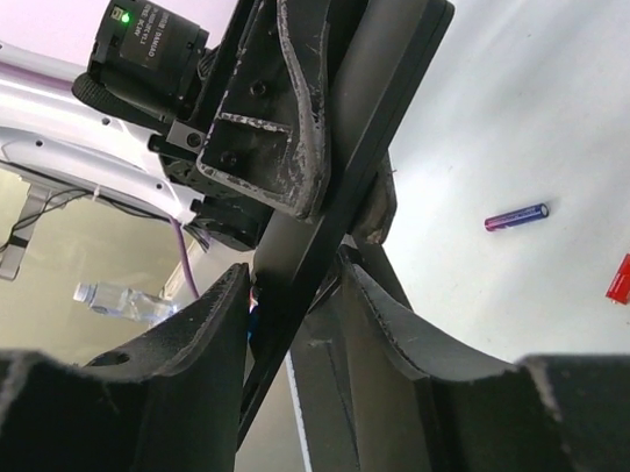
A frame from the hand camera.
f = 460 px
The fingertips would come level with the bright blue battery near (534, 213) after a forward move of 11.3 cm.
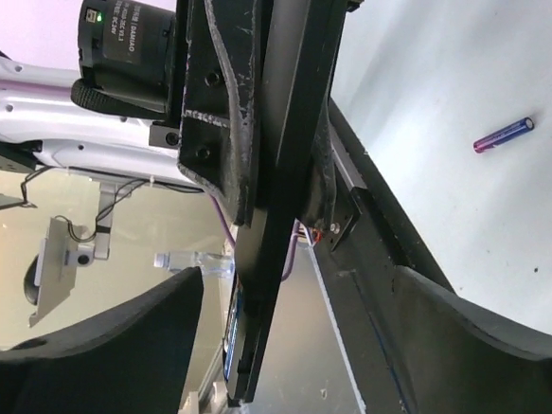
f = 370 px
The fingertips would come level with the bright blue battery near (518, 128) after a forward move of 13.8 cm.
